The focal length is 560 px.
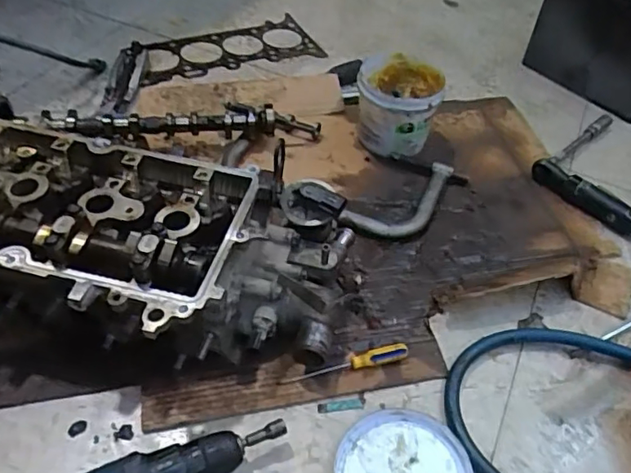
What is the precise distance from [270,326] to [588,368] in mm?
349

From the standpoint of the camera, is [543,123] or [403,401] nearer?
[403,401]

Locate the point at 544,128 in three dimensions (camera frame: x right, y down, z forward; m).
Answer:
(0.379, -0.179, 0.904)

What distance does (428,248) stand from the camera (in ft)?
2.264

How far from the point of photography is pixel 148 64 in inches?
35.77

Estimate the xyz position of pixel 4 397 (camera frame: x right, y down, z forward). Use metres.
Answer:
(-0.287, 0.149, 0.537)

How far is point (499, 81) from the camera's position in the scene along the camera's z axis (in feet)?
3.246

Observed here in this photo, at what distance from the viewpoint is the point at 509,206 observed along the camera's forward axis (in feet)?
2.509

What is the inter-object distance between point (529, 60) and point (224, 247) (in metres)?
0.850

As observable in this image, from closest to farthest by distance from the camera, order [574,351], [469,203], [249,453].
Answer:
[249,453] → [574,351] → [469,203]

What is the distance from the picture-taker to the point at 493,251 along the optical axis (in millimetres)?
701

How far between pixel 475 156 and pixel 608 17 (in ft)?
1.229

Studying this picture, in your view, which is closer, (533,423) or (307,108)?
(533,423)

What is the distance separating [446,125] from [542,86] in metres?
0.233

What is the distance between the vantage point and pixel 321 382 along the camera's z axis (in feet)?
1.822

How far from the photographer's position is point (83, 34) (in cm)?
97.1

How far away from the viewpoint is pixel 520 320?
2.072 ft

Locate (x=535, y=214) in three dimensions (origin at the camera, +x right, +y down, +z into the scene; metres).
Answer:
(0.304, -0.030, 0.755)

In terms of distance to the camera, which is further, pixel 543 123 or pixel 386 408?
pixel 543 123

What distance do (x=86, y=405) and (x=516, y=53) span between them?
96.0cm

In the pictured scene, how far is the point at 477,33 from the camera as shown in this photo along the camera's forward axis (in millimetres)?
1126

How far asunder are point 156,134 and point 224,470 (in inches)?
18.07

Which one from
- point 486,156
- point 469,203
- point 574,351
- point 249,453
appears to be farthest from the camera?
point 486,156
